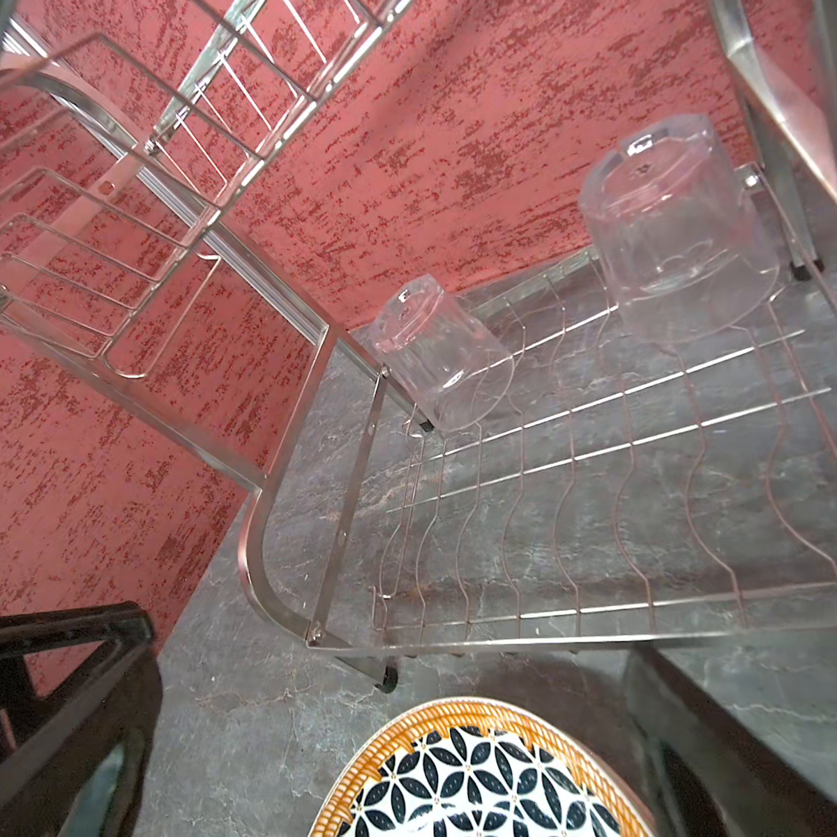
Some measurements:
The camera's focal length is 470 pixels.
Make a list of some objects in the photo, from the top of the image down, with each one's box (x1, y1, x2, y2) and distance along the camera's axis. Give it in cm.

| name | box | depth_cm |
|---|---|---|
| clear glass cup | [579, 115, 779, 344] | 25.0 |
| clear glass cup | [371, 275, 514, 431] | 35.6 |
| patterned plate | [310, 698, 653, 837] | 25.0 |

